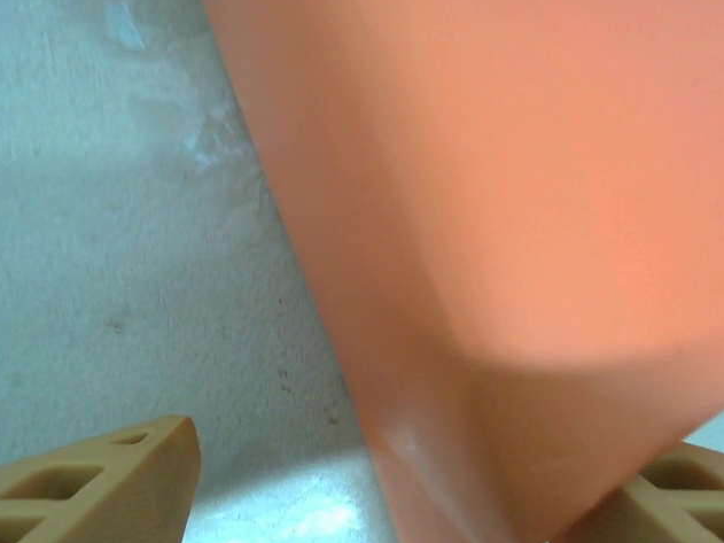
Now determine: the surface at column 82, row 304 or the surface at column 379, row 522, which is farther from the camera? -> surface at column 379, row 522
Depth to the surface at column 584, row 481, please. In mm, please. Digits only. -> 62
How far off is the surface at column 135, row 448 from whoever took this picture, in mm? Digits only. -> 76
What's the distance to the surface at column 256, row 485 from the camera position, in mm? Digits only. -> 113
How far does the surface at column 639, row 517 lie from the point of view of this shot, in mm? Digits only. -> 58
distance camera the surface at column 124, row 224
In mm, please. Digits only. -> 104
